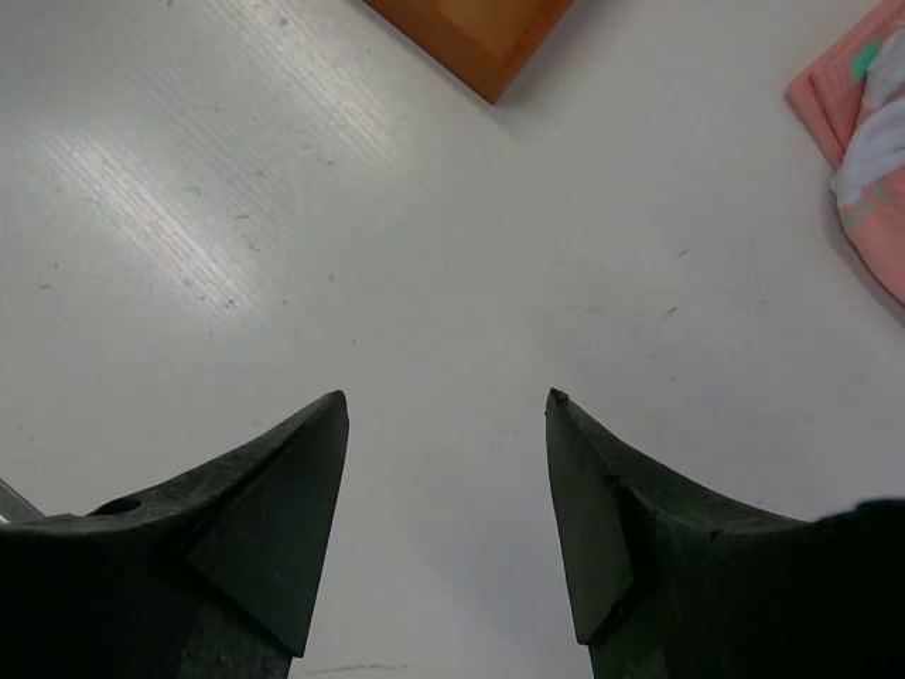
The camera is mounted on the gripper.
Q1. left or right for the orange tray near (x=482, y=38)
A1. right

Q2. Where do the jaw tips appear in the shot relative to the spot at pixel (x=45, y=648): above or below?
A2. above

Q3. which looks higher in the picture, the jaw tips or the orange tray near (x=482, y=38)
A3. the orange tray near (x=482, y=38)

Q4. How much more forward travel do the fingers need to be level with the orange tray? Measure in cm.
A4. 22.8 centimeters

